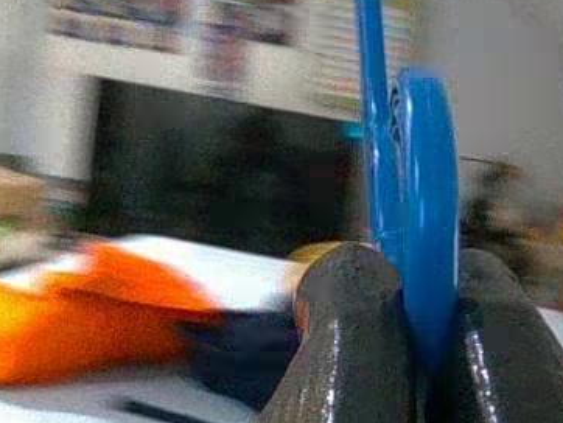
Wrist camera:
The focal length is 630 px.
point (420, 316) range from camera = 7.4 centimeters
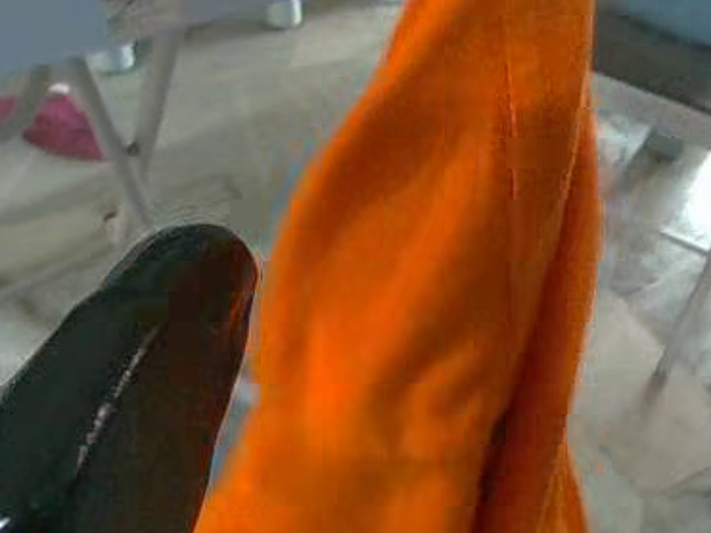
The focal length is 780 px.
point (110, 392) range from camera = 6.7 centimeters
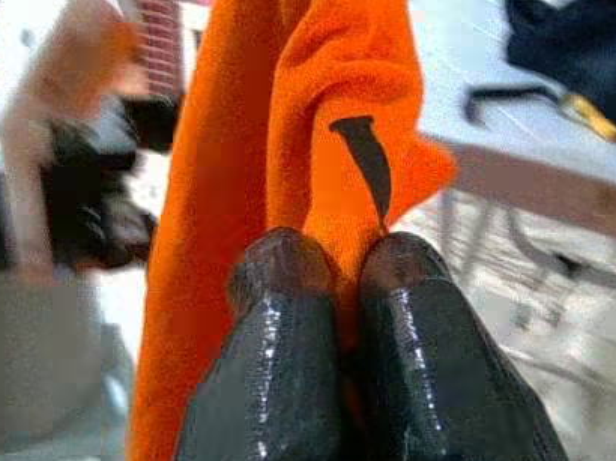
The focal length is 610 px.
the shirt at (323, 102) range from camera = 11.1 centimeters
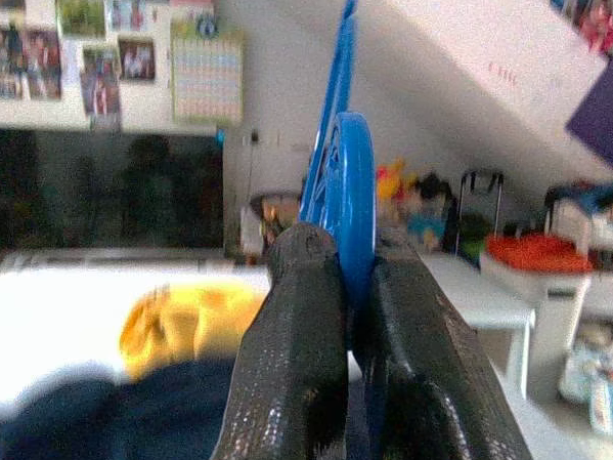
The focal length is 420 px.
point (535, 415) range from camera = 40.7 centimeters
